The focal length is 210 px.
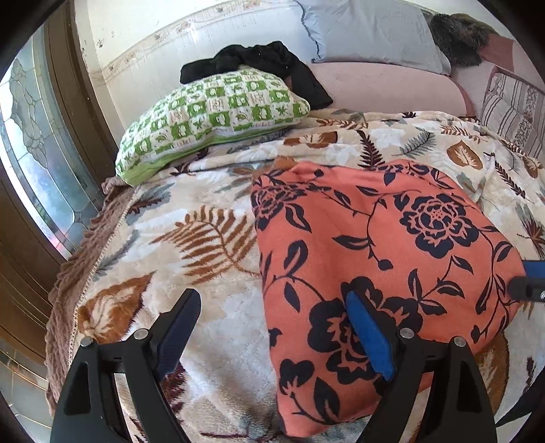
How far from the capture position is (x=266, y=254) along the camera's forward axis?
0.16 metres

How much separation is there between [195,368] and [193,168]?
15.63 inches

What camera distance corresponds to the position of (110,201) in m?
0.45

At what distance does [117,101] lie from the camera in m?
0.69

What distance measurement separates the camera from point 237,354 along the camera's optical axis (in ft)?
0.49

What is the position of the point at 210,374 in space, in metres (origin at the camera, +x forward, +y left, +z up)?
(0.134, 0.048, -0.111)

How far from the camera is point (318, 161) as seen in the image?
14.49 inches

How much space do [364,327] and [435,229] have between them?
12.2 centimetres

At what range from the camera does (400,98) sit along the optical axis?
1.550 feet

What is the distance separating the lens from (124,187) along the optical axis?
483 millimetres

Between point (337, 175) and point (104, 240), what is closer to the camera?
point (337, 175)

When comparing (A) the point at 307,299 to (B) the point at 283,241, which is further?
(B) the point at 283,241

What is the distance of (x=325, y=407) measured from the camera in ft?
0.24

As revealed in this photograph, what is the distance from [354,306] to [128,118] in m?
1.22

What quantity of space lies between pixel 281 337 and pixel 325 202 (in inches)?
4.85

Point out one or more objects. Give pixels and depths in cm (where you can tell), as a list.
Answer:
- grey pillow [368, 30]
- leaded-glass door [34, 153]
- pink bolster [391, 85]: 46.1 cm
- black garment [266, 61]: 47.0 cm
- leaf-print blanket [170, 245]: 27.3 cm
- green checked pillow [211, 112]: 39.5 cm

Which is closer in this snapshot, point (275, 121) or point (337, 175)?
point (337, 175)

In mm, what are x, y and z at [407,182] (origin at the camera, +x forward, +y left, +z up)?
(187, -147, 57)
